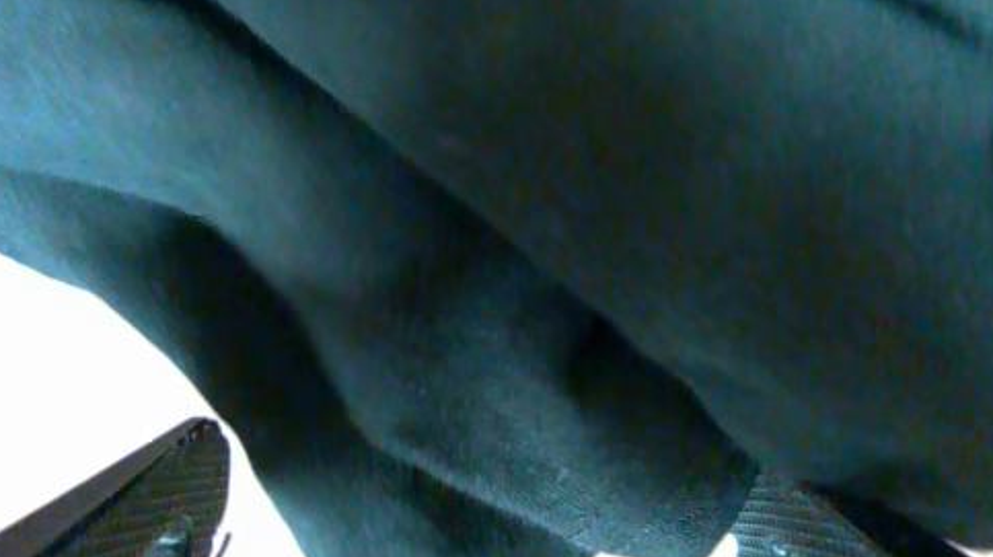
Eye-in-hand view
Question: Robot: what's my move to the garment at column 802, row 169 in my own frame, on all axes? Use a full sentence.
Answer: You'd move 36 mm to the right, 45 mm up and 2 mm back.

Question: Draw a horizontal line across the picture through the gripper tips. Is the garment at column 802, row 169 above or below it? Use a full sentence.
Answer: The garment at column 802, row 169 appears above the gripper tips in the picture.

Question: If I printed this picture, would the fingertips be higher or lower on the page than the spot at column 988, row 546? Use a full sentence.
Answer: The fingertips are higher in the picture.

